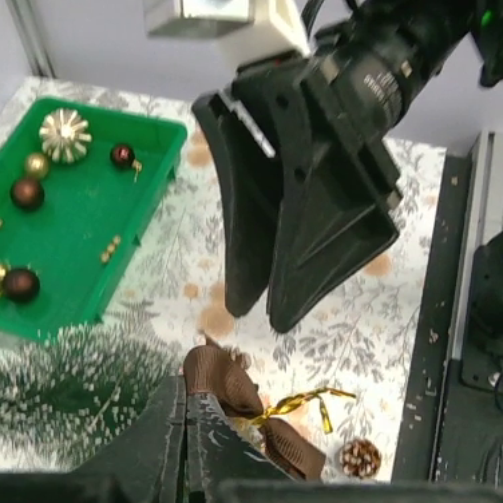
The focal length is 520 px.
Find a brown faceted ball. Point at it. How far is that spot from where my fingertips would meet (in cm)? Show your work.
Where the fingertips would meet: at (185, 391), depth: about 14.9 cm
Brown faceted ball: at (27, 191), depth: about 72.8 cm
Ahead = object depth - fingertip depth = 72.8 - 14.9 = 57.9 cm
Right of the fingertips: about -22.8 cm
Down from the fingertips: about -20.3 cm
Straight-line distance = sqrt(ahead^2 + right^2 + down^2) = sqrt(57.9^2 + (-22.8)^2 + (-20.3)^2) = 65.5 cm
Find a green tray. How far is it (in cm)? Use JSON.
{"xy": [96, 204], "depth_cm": 75.5}
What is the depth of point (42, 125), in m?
0.756
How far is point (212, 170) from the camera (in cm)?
77.5
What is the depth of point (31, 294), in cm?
66.5
